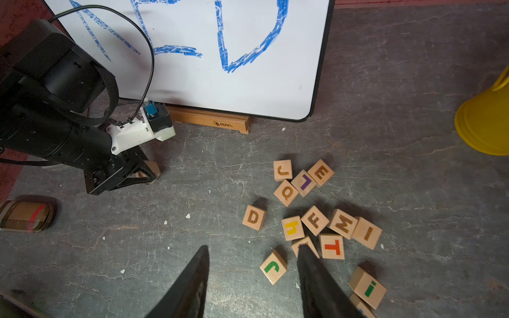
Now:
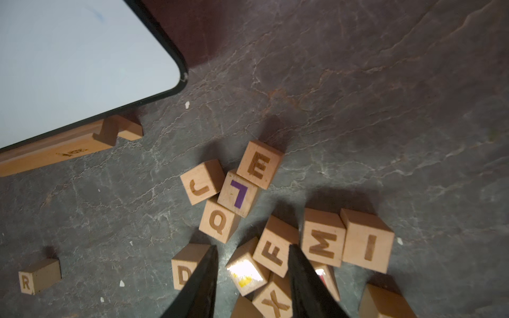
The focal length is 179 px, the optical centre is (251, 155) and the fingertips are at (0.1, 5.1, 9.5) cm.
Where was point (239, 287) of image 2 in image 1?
[286, 234]
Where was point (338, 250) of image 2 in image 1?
[351, 230]
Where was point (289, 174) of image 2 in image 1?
[330, 187]
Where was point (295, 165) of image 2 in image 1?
[335, 184]
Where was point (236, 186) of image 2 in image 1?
[305, 178]
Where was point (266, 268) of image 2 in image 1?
[307, 228]
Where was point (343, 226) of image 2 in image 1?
[357, 218]
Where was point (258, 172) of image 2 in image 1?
[320, 175]
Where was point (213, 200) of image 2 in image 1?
[288, 181]
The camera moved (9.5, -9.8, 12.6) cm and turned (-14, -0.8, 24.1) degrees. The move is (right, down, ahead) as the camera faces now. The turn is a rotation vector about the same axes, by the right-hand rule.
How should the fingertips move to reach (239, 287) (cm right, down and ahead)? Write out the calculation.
In image 1: (286, 234)
Lens distortion: small
Without the rotation = (286, 234) rotated by (14, 0.8, -24.1) degrees = (305, 167)
Parallax in y = 167 − 287 = -120 px
Pixels from centre = 167 − 155 = 12 px
Depth = (focal length × move down − pixels from centre × move ahead) ÷ parallax = (179 × (-9.8) − 12 × 12.6) ÷ (-120) = (-1754.2 − 151.2) ÷ (-120) = -1905.4 ÷ (-120) = 15.9 cm
Right of the camera ≈ -1.1 cm
Down from the camera ≈ 11.0 cm
Offset = (right, down, depth) − fingertips = (-1.1, 11.0, 15.9) − (0.1, 5.1, 9.5) = (-1.2, 5.9, 6.4) cm
Between the fingers? no
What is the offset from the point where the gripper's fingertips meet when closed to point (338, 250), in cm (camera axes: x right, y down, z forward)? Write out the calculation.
In image 1: (351, 230)
Lens distortion: small
Without the rotation = (351, 230) rotated by (14, 0.8, -24.1) degrees = (363, 139)
Parallax in y = 139 − 250 = -111 px
Pixels from centre = 139 − 155 = -16 px
Depth = (focal length × move down − pixels from centre × move ahead) ÷ parallax = (179 × (-9.8) − (-16) × 12.6) ÷ (-111) = (-1754.2 − (-201.6)) ÷ (-111) = -1552.6 ÷ (-111) = 14.0 cm
Right of the camera ≈ 6.8 cm
Down from the camera ≈ 7.0 cm
Offset = (right, down, depth) − fingertips = (6.8, 7.0, 14.0) − (0.1, 5.1, 9.5) = (6.7, 1.9, 4.5) cm
Between the fingers? no
